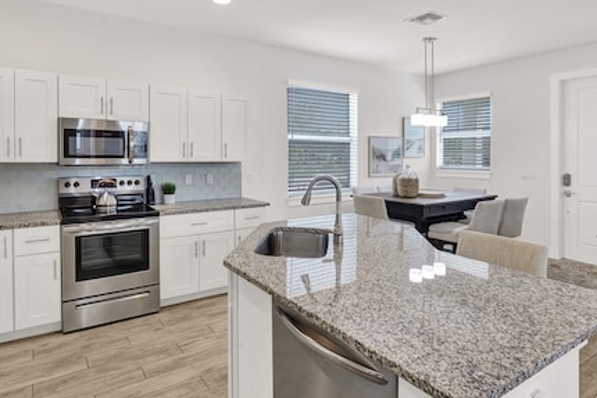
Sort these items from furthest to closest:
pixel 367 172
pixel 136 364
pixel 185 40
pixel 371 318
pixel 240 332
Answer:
pixel 367 172 → pixel 185 40 → pixel 136 364 → pixel 240 332 → pixel 371 318

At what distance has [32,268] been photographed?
2733mm

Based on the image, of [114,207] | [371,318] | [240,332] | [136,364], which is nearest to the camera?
[371,318]

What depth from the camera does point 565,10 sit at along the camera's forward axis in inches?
143

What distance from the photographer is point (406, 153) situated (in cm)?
615

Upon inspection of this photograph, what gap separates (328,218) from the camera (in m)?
2.97

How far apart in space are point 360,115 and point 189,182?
108 inches

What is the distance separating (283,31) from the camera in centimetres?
399

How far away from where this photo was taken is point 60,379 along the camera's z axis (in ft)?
7.75

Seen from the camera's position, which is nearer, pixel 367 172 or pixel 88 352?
pixel 88 352

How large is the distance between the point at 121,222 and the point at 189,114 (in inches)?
47.8

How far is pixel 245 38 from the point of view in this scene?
4.20m

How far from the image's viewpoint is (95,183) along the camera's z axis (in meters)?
3.37

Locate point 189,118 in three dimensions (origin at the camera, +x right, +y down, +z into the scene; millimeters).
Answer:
(-1060, -781, 3623)

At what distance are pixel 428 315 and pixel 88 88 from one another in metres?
3.06

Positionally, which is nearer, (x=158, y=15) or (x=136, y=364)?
(x=136, y=364)

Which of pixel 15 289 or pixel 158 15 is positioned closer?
pixel 15 289

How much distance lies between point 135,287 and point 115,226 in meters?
0.56

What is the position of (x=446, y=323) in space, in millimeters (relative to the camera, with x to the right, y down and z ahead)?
(407, 345, 1167)

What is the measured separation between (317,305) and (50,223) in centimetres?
243

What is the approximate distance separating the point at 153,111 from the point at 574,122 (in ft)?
16.3

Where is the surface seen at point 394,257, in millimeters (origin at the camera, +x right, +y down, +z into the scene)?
(439, 264, 1886)

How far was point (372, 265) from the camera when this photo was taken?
174 cm
